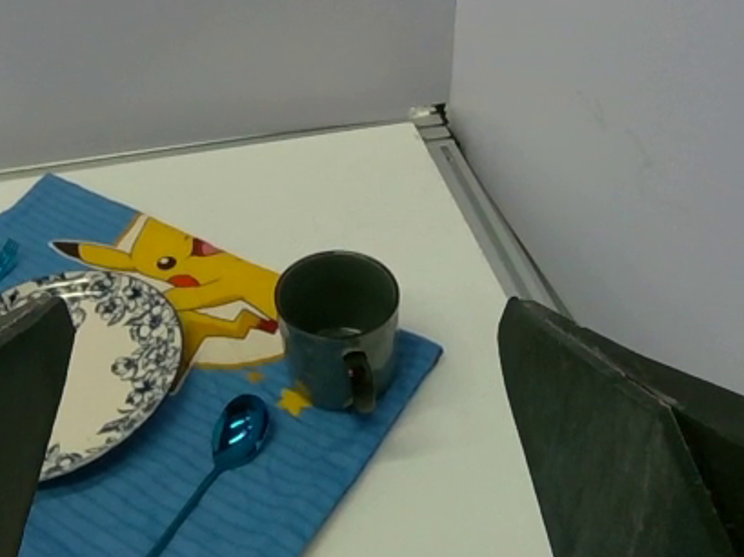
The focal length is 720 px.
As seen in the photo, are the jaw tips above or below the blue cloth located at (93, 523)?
The jaw tips appear above the blue cloth located at (93, 523) in the photo.
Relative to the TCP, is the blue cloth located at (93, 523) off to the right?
no
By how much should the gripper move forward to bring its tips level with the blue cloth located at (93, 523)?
The blue cloth located at (93, 523): 0.072 meters.
